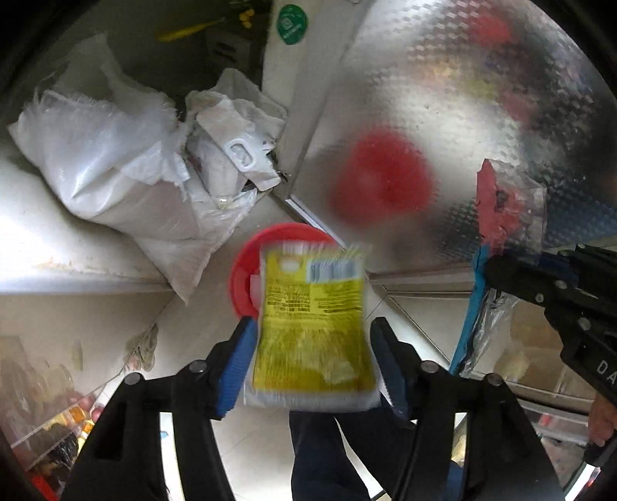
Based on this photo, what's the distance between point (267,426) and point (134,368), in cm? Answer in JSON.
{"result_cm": 43.2}
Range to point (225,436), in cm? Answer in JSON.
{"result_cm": 53.6}
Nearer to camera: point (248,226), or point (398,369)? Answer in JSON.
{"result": "point (398,369)"}
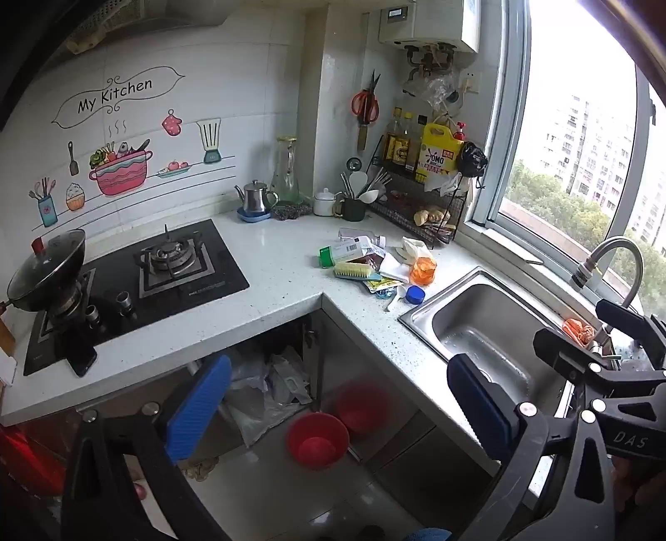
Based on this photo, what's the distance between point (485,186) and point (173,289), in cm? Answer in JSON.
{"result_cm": 96.0}
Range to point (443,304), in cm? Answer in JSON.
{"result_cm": 56.0}
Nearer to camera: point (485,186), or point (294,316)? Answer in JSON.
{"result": "point (294,316)"}
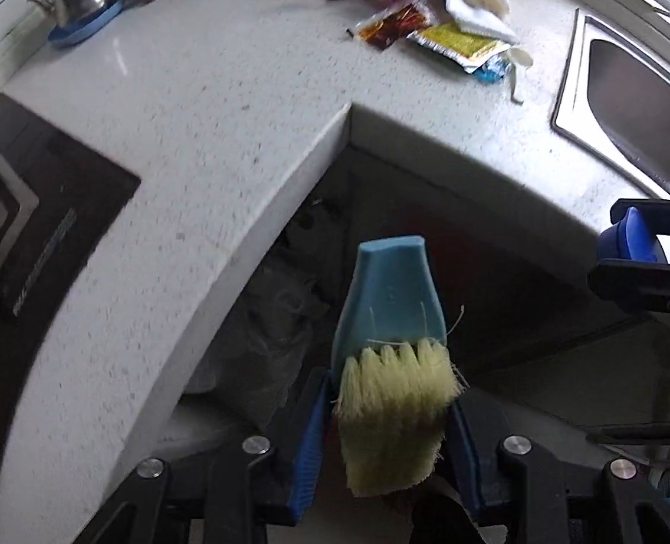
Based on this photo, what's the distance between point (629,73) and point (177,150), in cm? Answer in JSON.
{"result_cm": 65.4}
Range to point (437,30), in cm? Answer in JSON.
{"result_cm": 27.3}
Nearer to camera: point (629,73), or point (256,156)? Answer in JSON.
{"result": "point (256,156)"}
